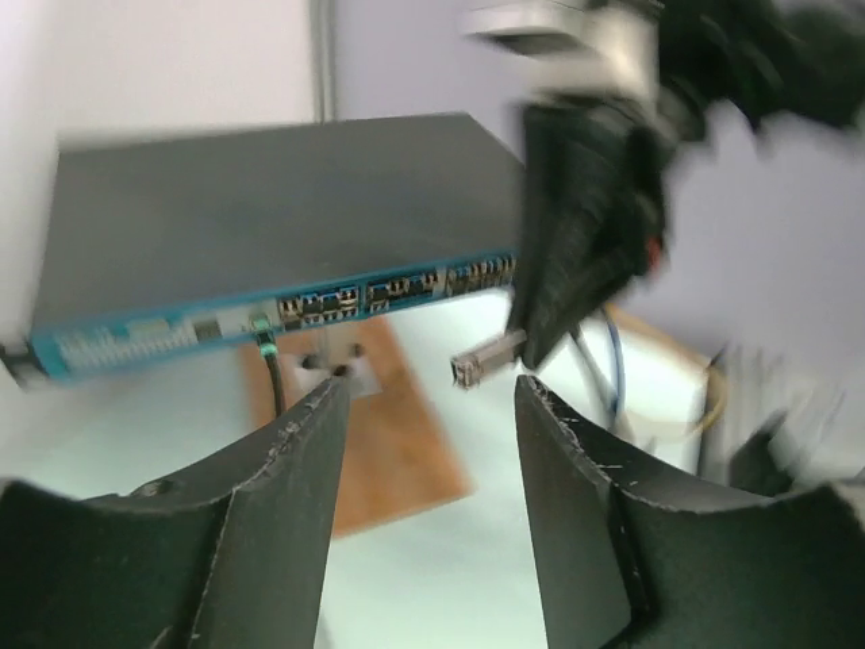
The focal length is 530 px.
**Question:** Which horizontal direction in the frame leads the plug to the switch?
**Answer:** left

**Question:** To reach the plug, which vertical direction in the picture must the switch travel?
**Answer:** down

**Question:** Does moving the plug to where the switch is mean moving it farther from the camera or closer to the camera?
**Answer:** farther

